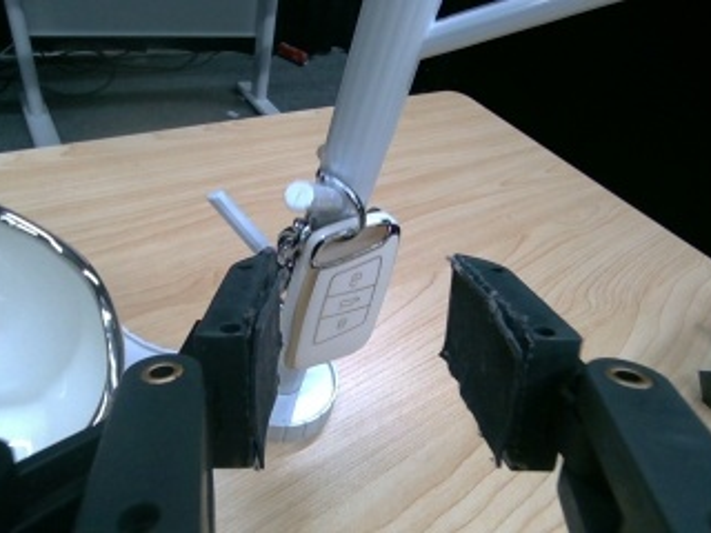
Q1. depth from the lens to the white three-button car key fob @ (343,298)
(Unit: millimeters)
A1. 172 millimeters

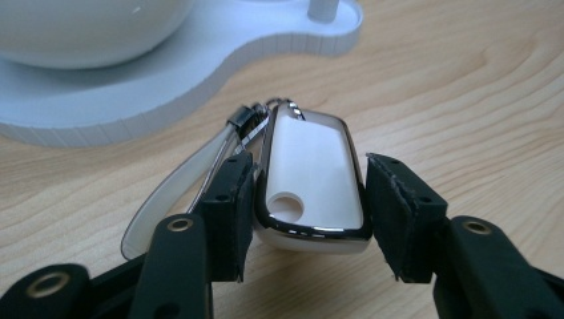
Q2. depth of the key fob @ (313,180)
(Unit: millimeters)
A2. 97 millimeters

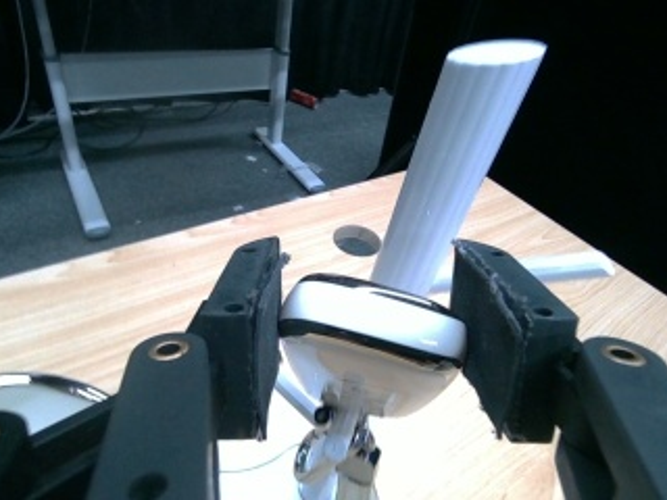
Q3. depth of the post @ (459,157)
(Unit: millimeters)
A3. 110 millimeters

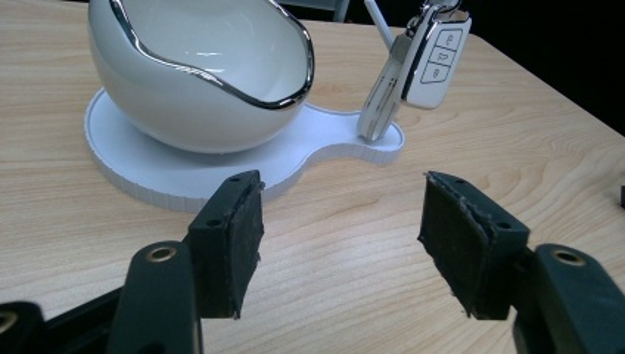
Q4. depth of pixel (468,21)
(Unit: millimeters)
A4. 209 millimeters

